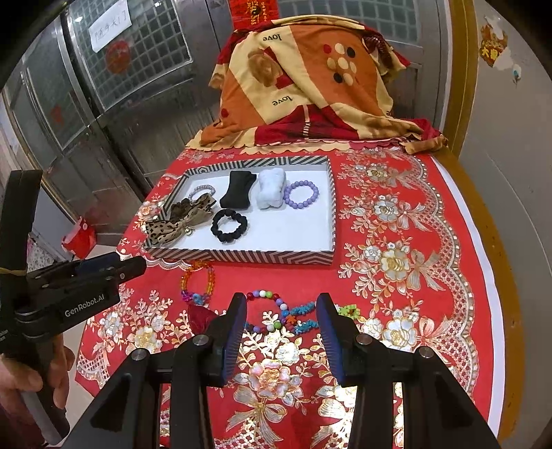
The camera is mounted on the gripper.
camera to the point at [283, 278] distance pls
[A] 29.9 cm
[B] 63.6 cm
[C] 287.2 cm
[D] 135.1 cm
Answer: A
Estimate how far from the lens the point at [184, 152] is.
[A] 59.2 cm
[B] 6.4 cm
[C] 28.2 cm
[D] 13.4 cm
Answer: A
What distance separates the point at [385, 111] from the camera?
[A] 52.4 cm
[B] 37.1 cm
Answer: A
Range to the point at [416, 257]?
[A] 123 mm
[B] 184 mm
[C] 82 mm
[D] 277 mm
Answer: D
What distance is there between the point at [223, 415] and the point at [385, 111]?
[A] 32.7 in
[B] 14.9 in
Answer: A
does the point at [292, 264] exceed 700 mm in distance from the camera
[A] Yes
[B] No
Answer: B
